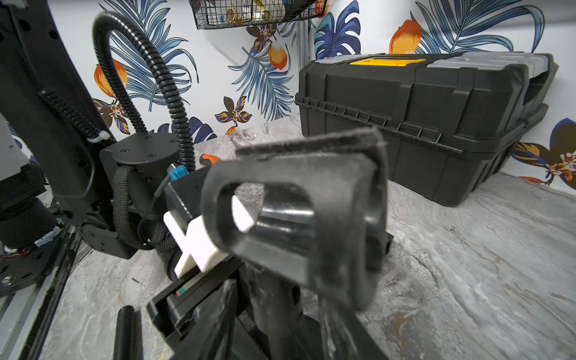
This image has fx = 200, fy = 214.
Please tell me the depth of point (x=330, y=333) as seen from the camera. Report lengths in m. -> Roughly 0.072 m
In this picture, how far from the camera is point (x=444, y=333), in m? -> Roughly 0.195 m
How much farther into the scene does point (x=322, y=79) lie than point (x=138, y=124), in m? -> Roughly 0.236 m
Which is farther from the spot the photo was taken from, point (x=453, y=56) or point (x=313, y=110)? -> Point (x=313, y=110)
